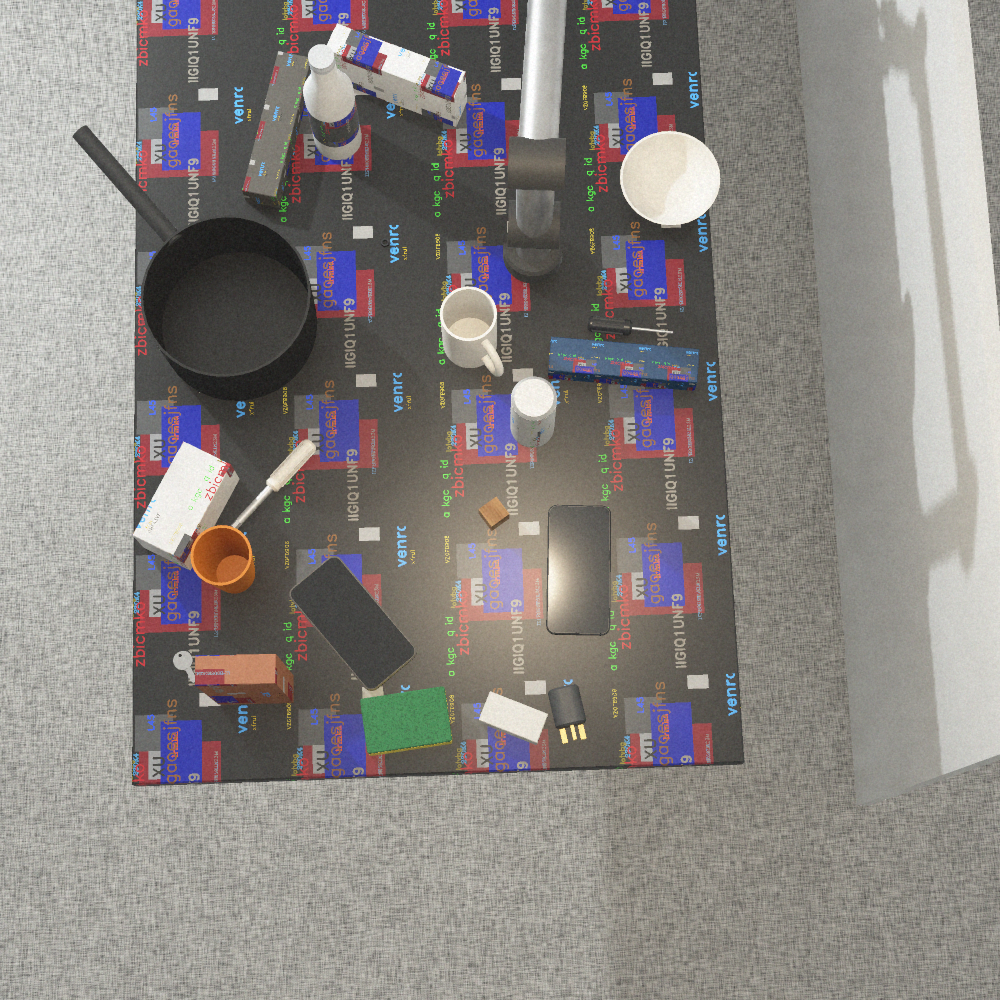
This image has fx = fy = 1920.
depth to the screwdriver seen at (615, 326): 7.7 feet
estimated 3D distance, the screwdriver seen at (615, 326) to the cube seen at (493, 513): 0.9 feet
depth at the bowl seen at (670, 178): 7.9 feet
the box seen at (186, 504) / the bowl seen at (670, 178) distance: 2.4 feet
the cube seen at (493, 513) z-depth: 7.5 feet
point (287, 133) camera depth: 7.8 feet
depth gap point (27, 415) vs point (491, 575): 2.8 feet
